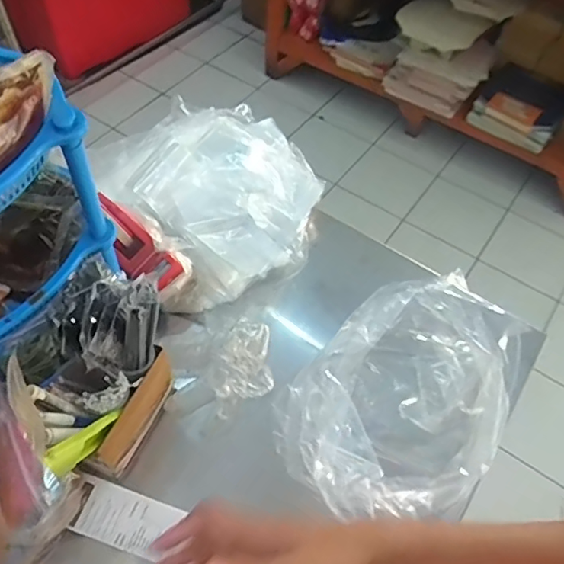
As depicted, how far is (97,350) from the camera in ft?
1.679

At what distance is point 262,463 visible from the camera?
24.23 inches

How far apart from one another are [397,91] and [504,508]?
4.915 ft

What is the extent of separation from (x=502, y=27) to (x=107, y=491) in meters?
2.034

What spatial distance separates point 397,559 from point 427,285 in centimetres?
38.3

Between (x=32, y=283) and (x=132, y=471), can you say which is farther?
(x=132, y=471)

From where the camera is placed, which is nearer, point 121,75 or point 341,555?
point 341,555

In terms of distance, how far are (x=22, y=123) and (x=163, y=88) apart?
244.7cm

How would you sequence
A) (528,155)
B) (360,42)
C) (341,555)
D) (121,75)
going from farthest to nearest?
(121,75) → (360,42) → (528,155) → (341,555)

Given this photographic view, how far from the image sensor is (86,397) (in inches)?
21.38

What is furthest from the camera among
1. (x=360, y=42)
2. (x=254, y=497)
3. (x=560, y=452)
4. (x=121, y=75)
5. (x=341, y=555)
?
(x=121, y=75)

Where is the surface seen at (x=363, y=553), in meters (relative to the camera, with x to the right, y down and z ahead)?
(0.056, 0.187, 0.367)

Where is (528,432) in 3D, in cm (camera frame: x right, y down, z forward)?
(67.8, 41.4, 146.8)

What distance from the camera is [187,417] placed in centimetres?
63.9

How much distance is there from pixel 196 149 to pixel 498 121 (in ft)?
4.441

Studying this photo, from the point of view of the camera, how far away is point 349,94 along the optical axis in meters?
2.325

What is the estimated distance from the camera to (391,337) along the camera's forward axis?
0.691 metres

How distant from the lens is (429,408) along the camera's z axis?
0.638 metres

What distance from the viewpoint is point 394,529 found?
376 mm

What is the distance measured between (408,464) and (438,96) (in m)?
1.606

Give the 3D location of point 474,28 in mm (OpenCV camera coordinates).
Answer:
(644, -848, 1786)

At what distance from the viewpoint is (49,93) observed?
419mm

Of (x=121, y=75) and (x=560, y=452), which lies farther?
(x=121, y=75)
